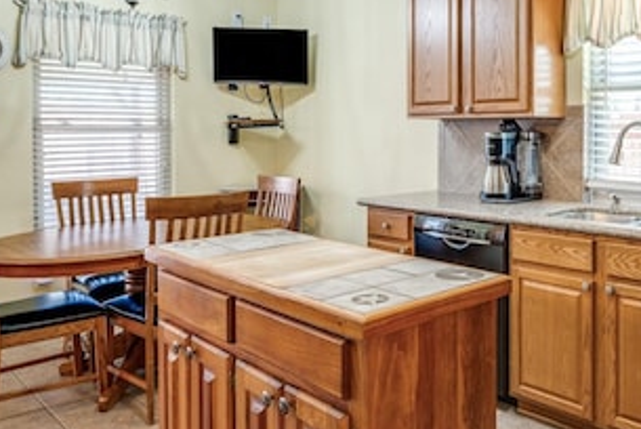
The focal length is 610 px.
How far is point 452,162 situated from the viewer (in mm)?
3705

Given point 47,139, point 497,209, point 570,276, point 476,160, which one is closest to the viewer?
point 570,276

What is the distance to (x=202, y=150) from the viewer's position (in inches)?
192

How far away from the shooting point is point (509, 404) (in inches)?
113

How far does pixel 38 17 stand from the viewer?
4134mm

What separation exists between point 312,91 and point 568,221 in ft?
9.45

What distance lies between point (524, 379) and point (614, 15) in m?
1.76

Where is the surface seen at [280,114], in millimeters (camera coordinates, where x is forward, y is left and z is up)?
(5147, 297, 834)

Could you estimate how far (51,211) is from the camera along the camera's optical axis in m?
4.37

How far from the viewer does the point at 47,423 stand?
10.3 feet

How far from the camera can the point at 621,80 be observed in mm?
2812

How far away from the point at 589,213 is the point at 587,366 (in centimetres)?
73

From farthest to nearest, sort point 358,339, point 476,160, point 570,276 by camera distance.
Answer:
point 476,160 → point 570,276 → point 358,339

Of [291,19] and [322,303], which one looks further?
[291,19]

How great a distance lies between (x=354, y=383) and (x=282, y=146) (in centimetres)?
407

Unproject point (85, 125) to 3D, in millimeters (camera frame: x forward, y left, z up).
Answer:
(4466, 1522, 624)

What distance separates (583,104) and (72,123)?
10.8 ft

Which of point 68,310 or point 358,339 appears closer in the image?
point 358,339

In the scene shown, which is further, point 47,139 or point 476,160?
point 47,139

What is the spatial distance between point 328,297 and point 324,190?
3468 millimetres

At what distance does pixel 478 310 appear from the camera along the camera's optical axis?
1415 millimetres

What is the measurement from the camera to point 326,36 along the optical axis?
462cm

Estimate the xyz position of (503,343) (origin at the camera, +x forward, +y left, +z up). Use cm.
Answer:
(276, -84, -59)
